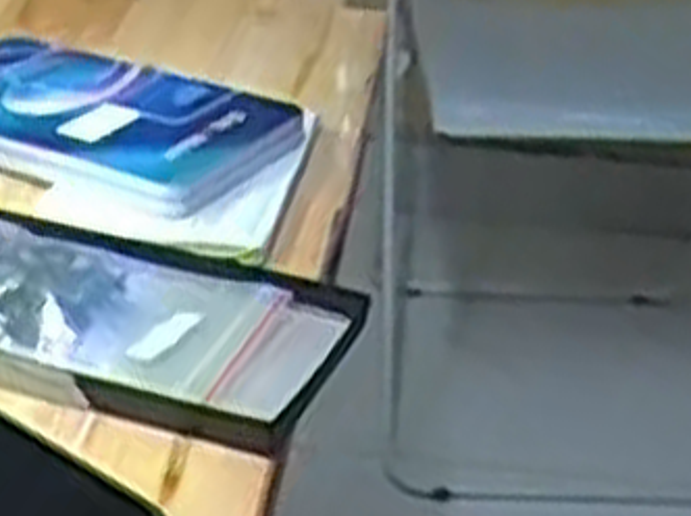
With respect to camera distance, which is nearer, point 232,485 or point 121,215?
point 232,485

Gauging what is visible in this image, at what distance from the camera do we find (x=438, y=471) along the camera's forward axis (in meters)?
1.80

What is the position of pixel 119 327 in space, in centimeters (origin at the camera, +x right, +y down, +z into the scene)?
(-8.6, 2.6, 62.0)

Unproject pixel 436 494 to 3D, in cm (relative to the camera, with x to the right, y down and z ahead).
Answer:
(9.8, 25.7, 178.7)

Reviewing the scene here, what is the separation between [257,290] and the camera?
2.105 ft

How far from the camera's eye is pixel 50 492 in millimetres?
518

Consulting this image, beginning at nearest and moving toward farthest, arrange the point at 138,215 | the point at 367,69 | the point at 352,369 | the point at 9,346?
the point at 9,346, the point at 138,215, the point at 367,69, the point at 352,369

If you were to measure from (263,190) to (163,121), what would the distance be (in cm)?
6.5

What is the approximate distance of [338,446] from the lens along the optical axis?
1814mm

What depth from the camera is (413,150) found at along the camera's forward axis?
239.2 cm

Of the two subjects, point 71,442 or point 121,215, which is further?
point 121,215

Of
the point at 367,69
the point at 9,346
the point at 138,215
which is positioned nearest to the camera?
the point at 9,346

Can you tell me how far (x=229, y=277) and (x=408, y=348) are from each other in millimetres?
1292

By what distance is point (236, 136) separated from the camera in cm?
75.7

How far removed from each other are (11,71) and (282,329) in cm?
25.9

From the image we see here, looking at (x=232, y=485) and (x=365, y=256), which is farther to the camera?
(x=365, y=256)

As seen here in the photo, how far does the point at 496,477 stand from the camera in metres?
1.81

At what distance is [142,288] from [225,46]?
358 mm

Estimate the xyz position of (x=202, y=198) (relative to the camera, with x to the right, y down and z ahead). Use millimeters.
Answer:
(-61, -26, 709)

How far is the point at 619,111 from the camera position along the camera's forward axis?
179.2 cm

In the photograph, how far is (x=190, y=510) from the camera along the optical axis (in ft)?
1.75

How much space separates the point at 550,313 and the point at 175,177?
1359mm

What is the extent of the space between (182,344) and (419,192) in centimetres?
180.0
